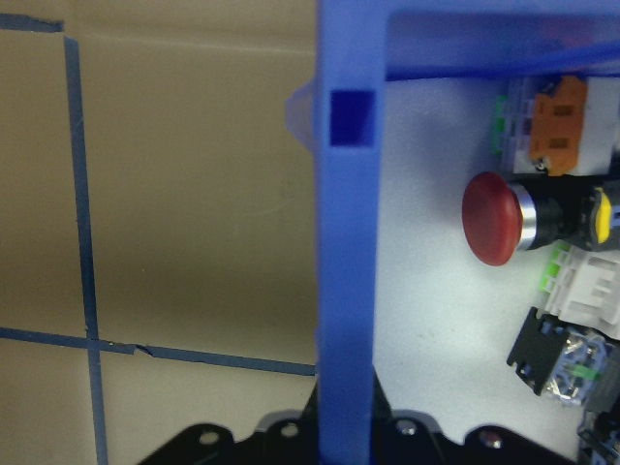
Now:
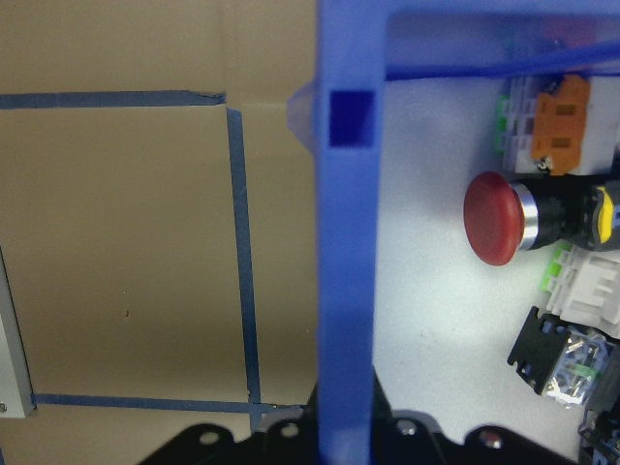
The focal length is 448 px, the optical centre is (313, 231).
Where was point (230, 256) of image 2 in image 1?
[67, 187]
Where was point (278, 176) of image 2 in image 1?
[113, 110]
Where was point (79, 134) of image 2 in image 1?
out of view
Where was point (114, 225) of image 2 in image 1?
out of view
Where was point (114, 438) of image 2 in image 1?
out of view
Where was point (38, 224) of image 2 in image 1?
out of view
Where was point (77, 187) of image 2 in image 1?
out of view
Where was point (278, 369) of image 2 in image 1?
[114, 306]
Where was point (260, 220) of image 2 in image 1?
[96, 153]
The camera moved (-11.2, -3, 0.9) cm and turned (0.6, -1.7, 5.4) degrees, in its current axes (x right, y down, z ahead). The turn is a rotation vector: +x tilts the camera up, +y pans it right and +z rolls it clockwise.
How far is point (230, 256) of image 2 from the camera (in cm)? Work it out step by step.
Same point in image 1: (67, 187)
Lens distortion: small
Corrected for the turn = (67, 187) rotated by (-0.6, 1.7, -5.4) degrees = (81, 215)
Disparity in x = 81 − 230 = -149 px
Pixels from centre = 81 − 313 = -232 px
Depth = (focal length × move right − pixels from centre × move ahead) / disparity = (448 × (-11.2) − (-232) × 0.9) / (-149) = (-5017.6 − (-208.8)) / (-149) = -4808.8 / (-149) = 32.3 cm
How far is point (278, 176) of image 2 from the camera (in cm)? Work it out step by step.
Same point in image 1: (113, 110)
Lens distortion: small
Corrected for the turn = (113, 110) rotated by (-0.6, 1.7, -5.4) degrees = (119, 135)
Disparity in x = 119 − 278 = -159 px
Pixels from centre = 119 − 313 = -194 px
Depth = (focal length × move right − pixels from centre × move ahead) / disparity = (448 × (-11.2) − (-194) × 0.9) / (-159) = (-5017.6 − (-174.6)) / (-159) = -4843 / (-159) = 30.5 cm
